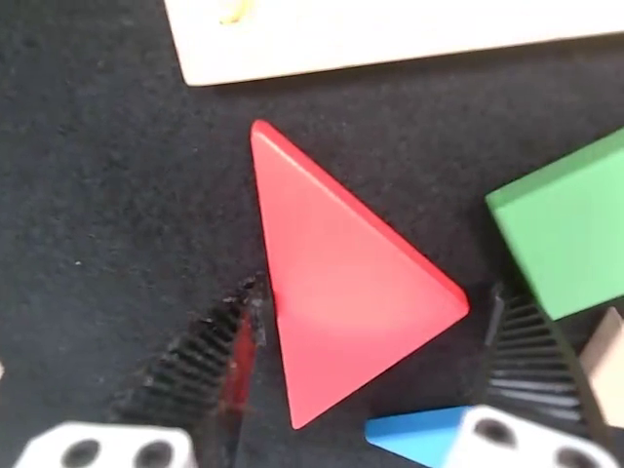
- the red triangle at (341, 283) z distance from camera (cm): 11.5
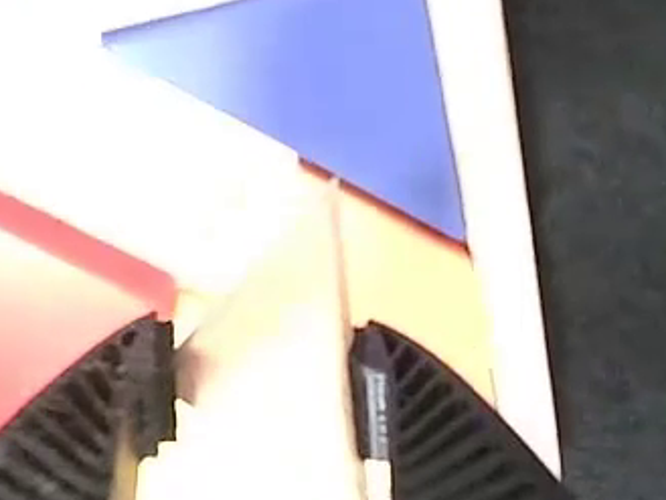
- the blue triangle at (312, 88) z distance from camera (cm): 14.7
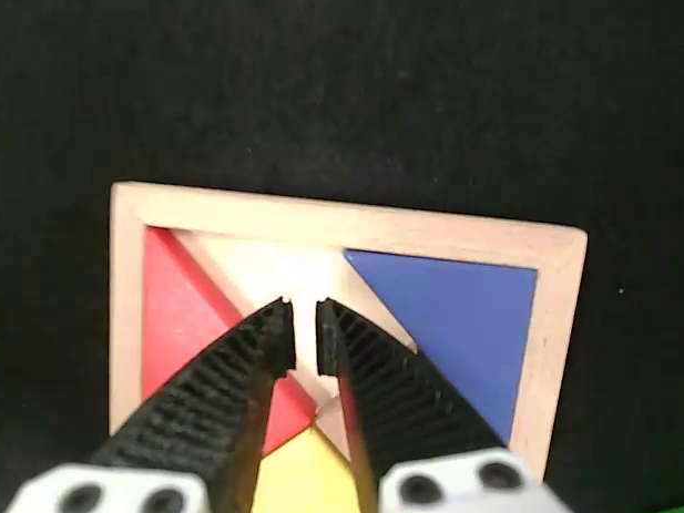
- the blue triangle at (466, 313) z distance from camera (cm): 13.2
